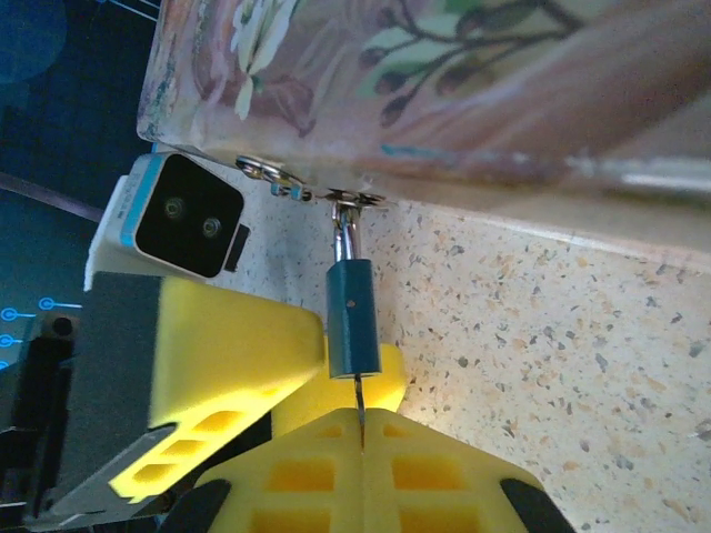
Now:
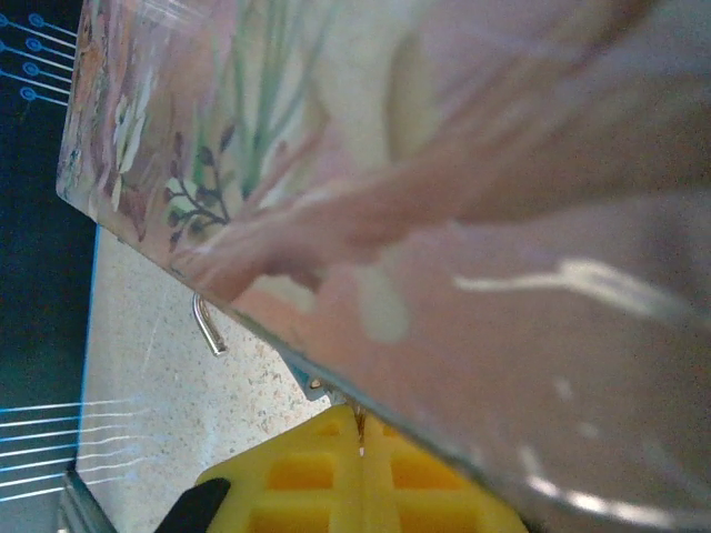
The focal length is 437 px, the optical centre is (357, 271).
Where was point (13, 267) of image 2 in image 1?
[74, 173]
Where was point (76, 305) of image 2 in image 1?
hidden
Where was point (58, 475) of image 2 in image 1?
hidden
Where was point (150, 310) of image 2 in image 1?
hidden
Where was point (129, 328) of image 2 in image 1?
hidden
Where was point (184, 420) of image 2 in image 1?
hidden
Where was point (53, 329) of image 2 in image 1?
hidden
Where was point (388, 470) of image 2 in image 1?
on the gripper
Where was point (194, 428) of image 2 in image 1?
hidden
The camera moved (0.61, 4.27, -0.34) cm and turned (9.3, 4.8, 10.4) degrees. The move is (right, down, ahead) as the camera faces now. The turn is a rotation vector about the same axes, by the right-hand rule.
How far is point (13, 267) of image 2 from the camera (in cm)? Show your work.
Same point in image 1: (74, 173)
Lens distortion: small
Without the rotation = (74, 173) rotated by (-9.3, -4.8, -10.4) degrees = (16, 300)
Shift in y = 300 − 267 = 33 px
Pixels from centre = 300 − 271 = 29 px
Depth = (focal length × move down − pixels from centre × move ahead) / shift = (437 × 4.27 − 29 × (-0.34)) / 33 = (1865.99 − (-9.86)) / 33 = 1875.85 / 33 = 56.8 cm
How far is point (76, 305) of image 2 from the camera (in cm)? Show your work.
Same point in image 1: hidden, so can't triangulate
Depth by eye ≈ 62.6 cm
